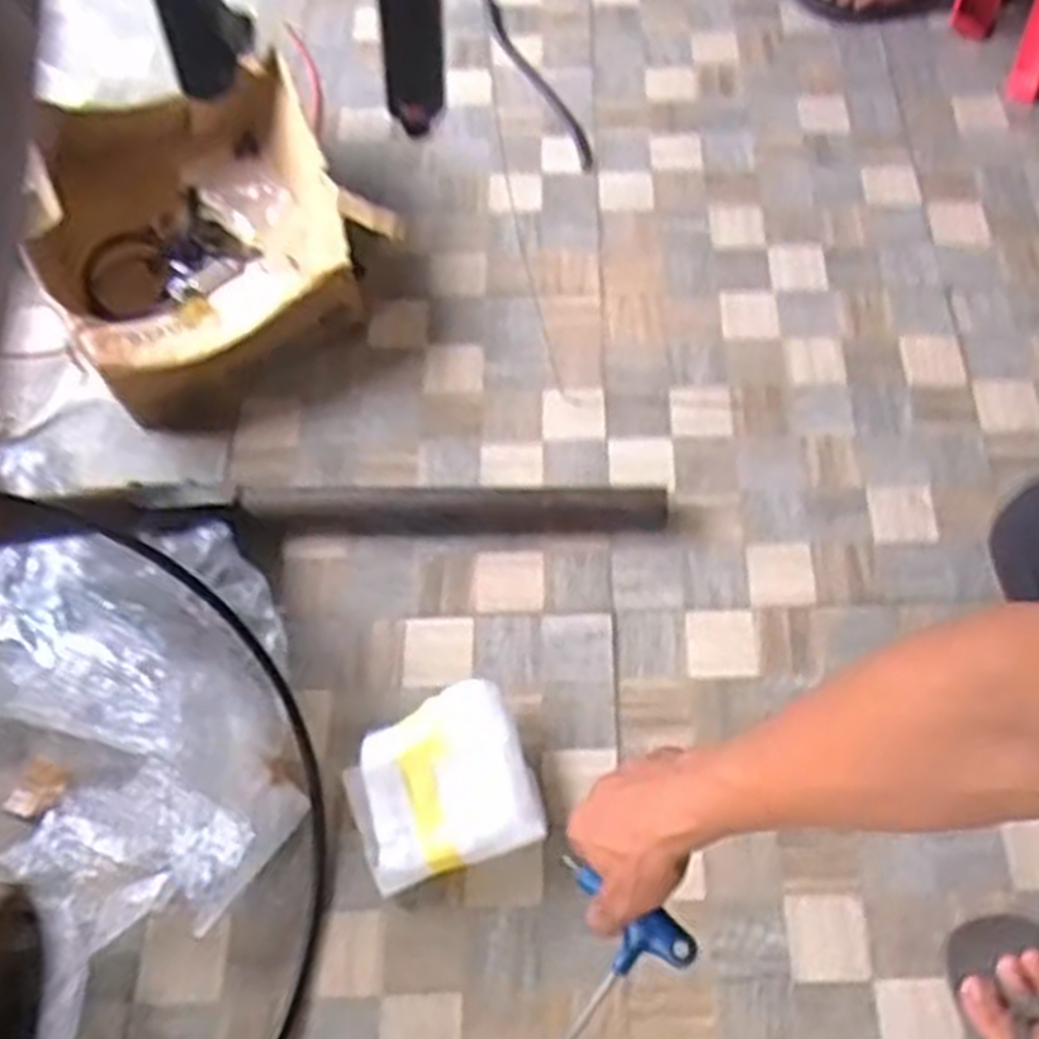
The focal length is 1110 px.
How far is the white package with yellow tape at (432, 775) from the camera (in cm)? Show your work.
Endpoints: (351, 813), (523, 749)
Real size ≈ 15.8 cm
Apparent size = √((523 - 351)² + (813 - 749)²) = 184 px
Depth = focal length × real size / apparent size = 1110 × 15.8 / 184 = 95.3 cm
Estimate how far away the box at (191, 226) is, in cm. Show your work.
Endpoints: (41, 104), (247, 391)
Real size ≈ 39.9 cm
Apparent size = √((247 - 41)² + (391 - 104)²) = 353 px
Depth = focal length × real size / apparent size = 1110 × 39.9 / 353 = 125.5 cm
